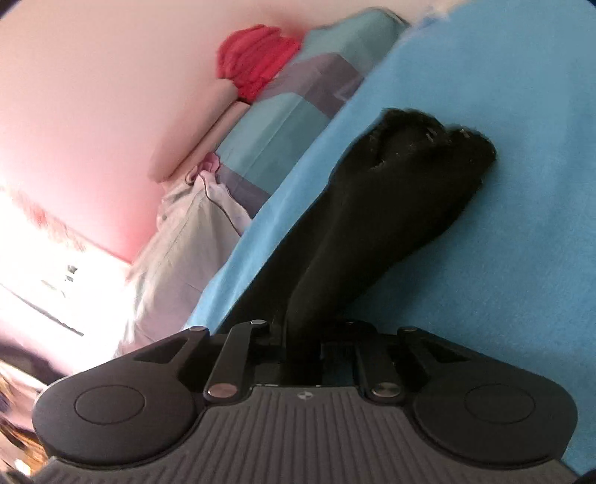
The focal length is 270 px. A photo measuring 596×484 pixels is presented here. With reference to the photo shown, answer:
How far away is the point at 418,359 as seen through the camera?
0.068 m

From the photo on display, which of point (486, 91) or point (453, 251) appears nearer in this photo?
point (453, 251)

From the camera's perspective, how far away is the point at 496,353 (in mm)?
84

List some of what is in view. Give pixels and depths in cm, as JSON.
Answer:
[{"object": "bright blue bed sheet", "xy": [502, 260], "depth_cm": 10.0}, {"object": "black ribbed knit pants", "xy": [376, 219], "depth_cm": 9.4}]

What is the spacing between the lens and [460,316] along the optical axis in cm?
10.4

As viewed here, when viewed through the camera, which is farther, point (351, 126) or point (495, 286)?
point (351, 126)

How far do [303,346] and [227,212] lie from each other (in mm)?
619

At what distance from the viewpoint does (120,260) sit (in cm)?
125.5

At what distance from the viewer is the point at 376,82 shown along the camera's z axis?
268 mm

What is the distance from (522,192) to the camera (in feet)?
0.340

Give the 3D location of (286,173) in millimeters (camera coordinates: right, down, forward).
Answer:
(-45, -167, 682)

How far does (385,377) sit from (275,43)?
1.209 meters

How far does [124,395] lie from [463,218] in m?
0.151

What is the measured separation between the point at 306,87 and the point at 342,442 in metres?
0.736

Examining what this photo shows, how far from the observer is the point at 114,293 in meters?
1.085

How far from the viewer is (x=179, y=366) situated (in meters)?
0.063

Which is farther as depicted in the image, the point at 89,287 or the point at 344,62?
the point at 89,287

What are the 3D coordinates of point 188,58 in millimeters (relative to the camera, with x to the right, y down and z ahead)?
(-495, -777, 927)
